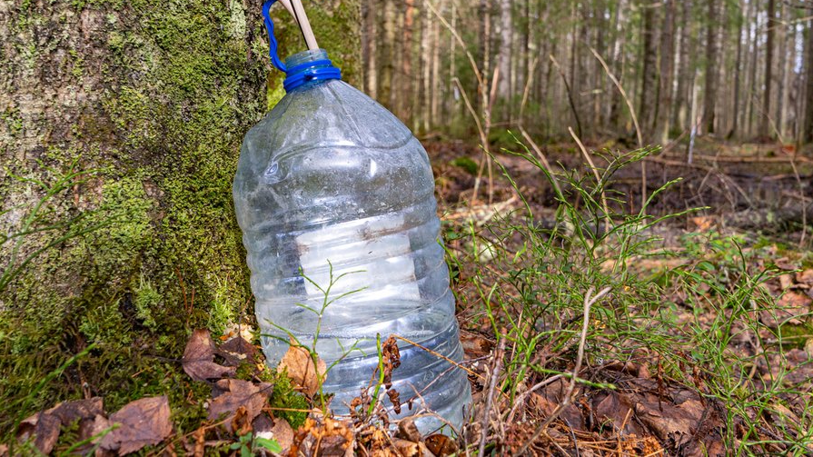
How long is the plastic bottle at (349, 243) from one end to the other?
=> 357 millimeters
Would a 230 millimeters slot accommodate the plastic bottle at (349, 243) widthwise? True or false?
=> true
